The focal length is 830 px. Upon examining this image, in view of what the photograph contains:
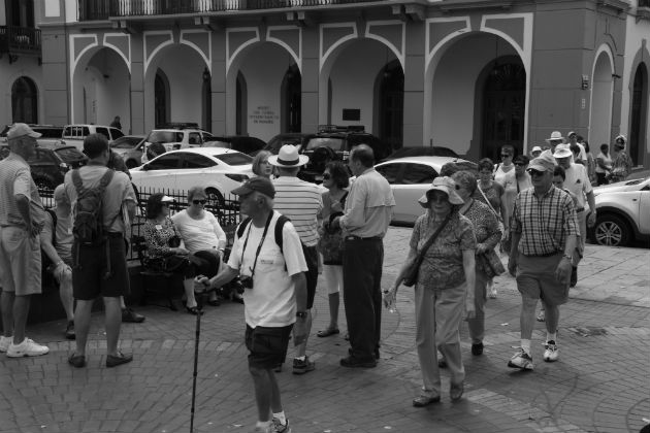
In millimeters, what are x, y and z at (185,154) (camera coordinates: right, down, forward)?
(-3052, -1363, 18156)

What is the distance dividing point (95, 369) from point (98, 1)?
25.7m

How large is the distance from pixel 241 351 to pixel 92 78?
29.4 metres

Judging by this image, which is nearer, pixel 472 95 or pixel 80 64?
pixel 472 95

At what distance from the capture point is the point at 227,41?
1073 inches

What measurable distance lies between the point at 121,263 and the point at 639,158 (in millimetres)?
22744

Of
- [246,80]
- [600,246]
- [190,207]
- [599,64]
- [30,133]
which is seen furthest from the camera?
[246,80]

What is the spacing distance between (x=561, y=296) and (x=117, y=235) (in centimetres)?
370

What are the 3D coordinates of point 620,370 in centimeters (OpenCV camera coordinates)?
(253, 132, 713)

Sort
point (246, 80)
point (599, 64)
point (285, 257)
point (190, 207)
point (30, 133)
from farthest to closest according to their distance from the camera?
1. point (246, 80)
2. point (599, 64)
3. point (190, 207)
4. point (30, 133)
5. point (285, 257)

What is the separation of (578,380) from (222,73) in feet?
72.9

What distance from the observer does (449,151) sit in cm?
2139

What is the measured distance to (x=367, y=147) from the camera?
6.98 m

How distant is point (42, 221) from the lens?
7066mm

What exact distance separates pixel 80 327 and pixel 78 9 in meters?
26.1

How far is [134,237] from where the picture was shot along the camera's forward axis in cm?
915

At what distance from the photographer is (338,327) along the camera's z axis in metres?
8.22

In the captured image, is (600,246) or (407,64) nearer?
(600,246)

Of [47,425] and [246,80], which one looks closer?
[47,425]

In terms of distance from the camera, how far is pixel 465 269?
595 cm

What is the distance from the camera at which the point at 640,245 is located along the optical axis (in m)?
14.1

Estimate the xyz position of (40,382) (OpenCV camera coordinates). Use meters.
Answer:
(-2.20, 1.29, 6.45)

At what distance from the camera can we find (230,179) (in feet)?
56.7
